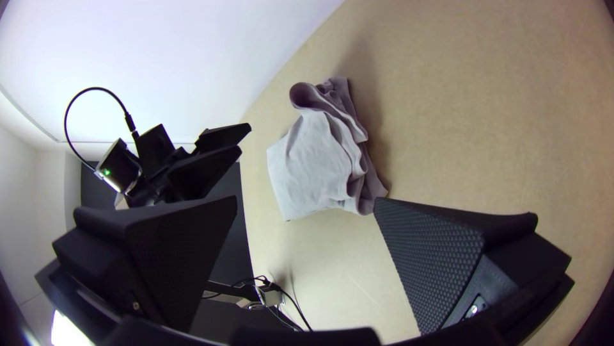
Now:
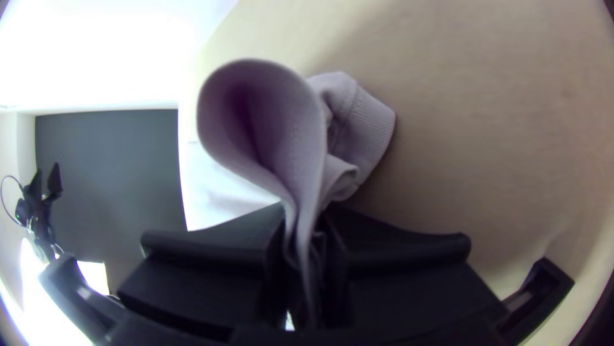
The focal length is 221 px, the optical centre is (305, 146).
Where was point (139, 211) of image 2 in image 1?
hidden
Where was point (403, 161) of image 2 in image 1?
[372, 68]
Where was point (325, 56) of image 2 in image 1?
[348, 56]
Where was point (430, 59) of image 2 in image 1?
[371, 45]
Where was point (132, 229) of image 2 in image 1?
hidden
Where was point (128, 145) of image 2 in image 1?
hidden
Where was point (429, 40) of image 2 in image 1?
[370, 41]
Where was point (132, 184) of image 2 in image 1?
hidden
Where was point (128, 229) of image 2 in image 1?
hidden
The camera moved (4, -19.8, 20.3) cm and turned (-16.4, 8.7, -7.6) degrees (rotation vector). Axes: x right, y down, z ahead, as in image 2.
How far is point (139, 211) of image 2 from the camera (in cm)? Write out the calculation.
In image 1: hidden, so can't triangulate
Estimated depth ≈ 130.2 cm
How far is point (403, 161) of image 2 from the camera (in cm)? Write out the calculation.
In image 1: (372, 68)
Lens distortion: too large to triangulate
Estimated depth ≈ 7.9 cm
